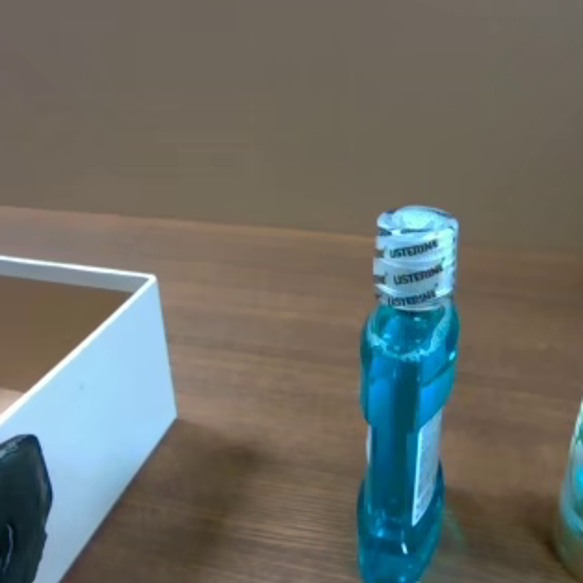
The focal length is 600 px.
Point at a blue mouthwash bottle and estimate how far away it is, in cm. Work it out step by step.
Position in the image: (413, 329)
Endpoints: (363, 390), (446, 398)
Span in pixels = sqrt((446 - 363)^2 + (398 - 390)^2) = 83 px
True span: about 3.3 cm
Depth = focal length * true span / span in pixels = 600 * 3.3 / 83 = 23.9 cm
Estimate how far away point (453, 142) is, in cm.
57.8
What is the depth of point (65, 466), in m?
0.270
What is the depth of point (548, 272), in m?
0.561
